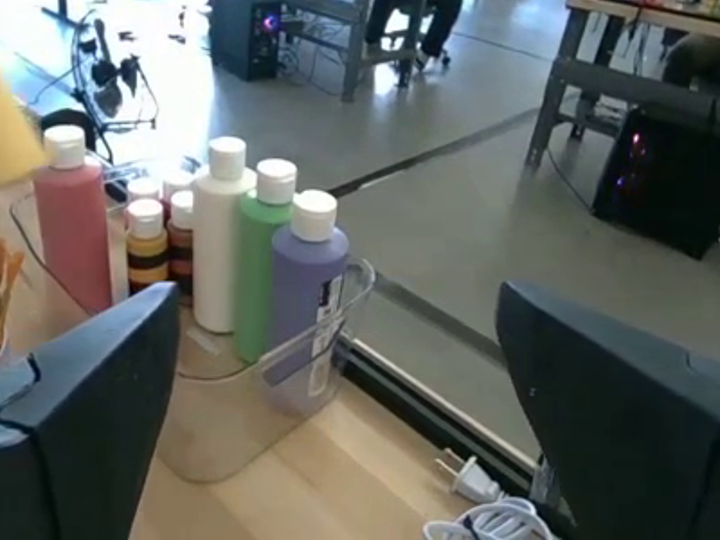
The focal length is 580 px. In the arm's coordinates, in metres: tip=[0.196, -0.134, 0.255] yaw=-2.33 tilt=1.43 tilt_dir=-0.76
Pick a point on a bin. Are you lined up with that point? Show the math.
Bin: at (328, 323)
Spot straight below the gripper: below the image
Error right in the image: about 0.018 m
Error up in the image: about 0.209 m
Image right, in the arm's axes = (cos(yaw), sin(yaw)) = (cos(-2.33), sin(-2.33)) = (-0.688, -0.725)
Image up, in the arm's axes = (-sin(yaw), cos(yaw)) = (0.725, -0.688)
Move = error right * image right + error up * image up = 0.018 * (-0.688, -0.725) + 0.209 * (0.725, -0.688) = (0.139, -0.157) m
Goal = tip + move = (0.196, -0.134) + (0.139, -0.157) = (0.335, -0.291) m
Distance to move = sqrt(0.139^2 + (-0.157)^2) = 0.210 m
Lined up (within 0.02 m)? 0.210 >= 0.02, so no
